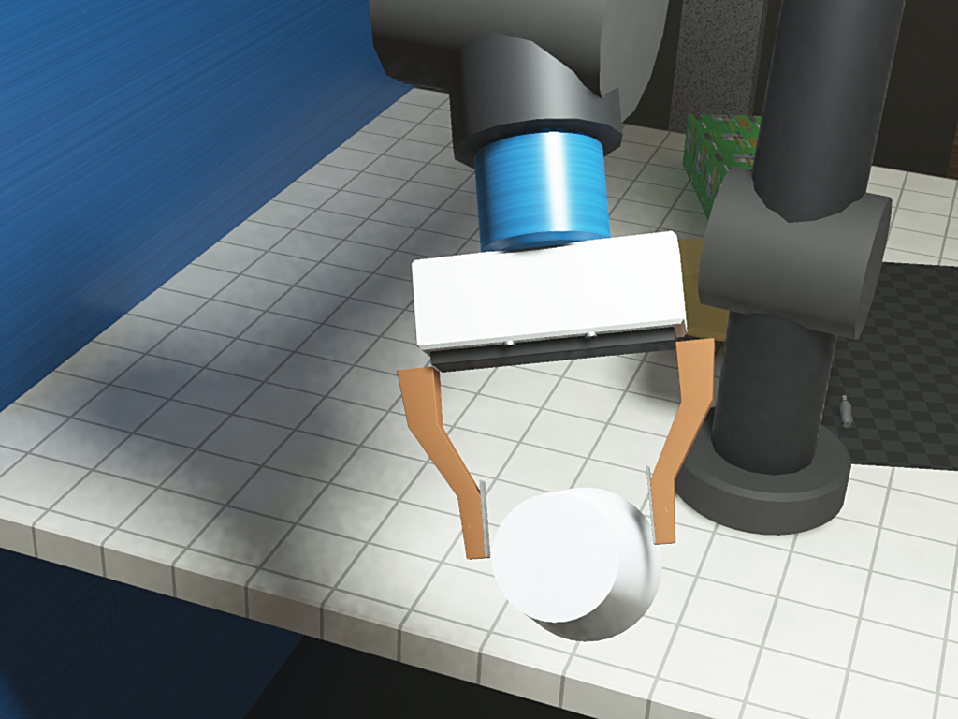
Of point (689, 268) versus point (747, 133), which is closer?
point (689, 268)

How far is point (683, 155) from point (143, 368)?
68.8 cm

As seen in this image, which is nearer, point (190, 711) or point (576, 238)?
point (576, 238)

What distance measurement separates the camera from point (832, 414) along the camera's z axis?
1.17m

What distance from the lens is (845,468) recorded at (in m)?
1.04

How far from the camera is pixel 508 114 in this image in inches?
23.81

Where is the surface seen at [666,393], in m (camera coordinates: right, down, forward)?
(0.150, 0.027, 1.188)

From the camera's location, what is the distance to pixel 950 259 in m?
1.43

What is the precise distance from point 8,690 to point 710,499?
1.967 feet

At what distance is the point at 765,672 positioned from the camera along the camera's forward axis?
0.90 meters

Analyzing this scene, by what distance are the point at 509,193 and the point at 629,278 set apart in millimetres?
60

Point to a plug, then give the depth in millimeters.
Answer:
[846,412], 1158 millimeters

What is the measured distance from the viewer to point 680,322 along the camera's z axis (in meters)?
0.60

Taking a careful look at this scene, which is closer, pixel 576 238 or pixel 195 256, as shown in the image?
pixel 576 238

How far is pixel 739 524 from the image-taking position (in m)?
1.02

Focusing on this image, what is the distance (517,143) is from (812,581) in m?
0.49

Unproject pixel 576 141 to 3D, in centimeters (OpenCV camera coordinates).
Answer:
(4.0, -9.0, 61.4)

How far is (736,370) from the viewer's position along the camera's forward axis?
1008 millimetres
